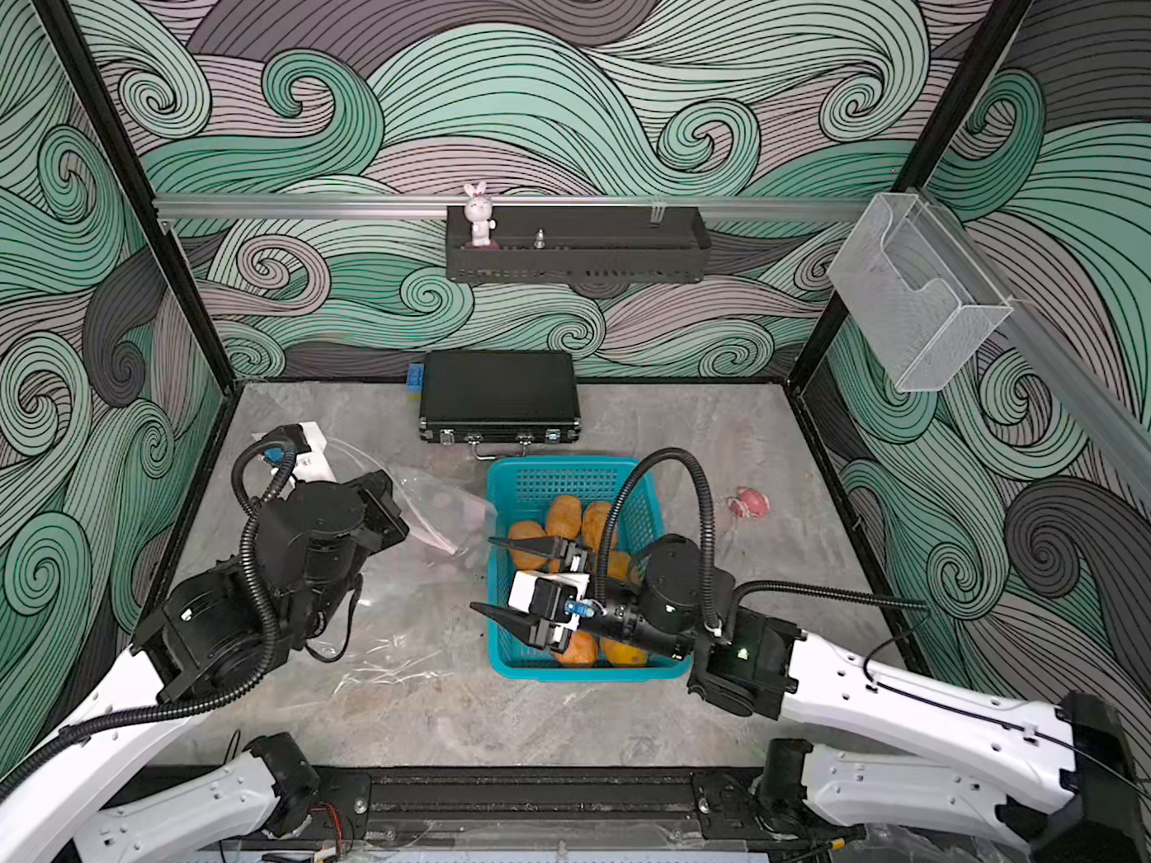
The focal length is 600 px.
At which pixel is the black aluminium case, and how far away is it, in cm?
(456, 385), 116.6 cm
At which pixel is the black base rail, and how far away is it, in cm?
(406, 803), 76.0 cm
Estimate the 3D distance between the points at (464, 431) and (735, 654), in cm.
68.3
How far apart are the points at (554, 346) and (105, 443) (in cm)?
80.4
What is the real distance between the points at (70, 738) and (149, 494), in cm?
67.7
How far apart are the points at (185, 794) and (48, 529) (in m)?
0.415
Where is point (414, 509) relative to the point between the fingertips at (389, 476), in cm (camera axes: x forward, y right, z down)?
-2.8, 3.1, 3.2
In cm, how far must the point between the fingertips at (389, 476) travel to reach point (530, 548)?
17.3
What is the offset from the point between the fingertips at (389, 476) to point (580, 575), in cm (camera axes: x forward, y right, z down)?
-8.5, 19.2, 8.6
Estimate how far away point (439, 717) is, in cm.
82.2
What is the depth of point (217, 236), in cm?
102.9
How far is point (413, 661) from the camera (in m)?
0.860
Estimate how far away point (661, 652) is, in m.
0.541
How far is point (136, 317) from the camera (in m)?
0.965
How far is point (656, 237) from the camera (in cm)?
96.3
